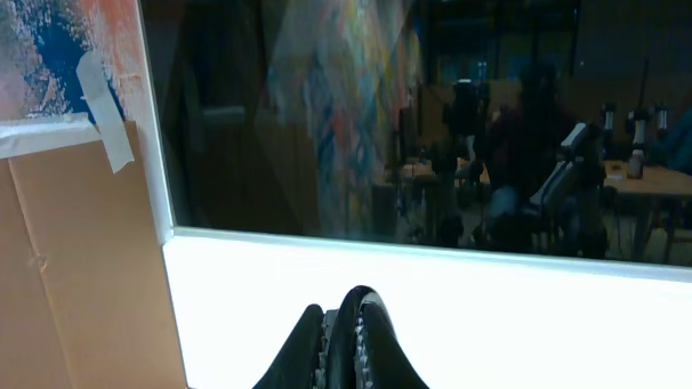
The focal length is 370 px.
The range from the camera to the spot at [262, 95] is 0.685 meters.
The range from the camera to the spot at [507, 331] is 0.603 meters.
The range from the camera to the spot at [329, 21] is 0.622 meters.
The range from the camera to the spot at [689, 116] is 0.530 meters.
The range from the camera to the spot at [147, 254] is 0.721 meters.
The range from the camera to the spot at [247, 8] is 0.653 meters.
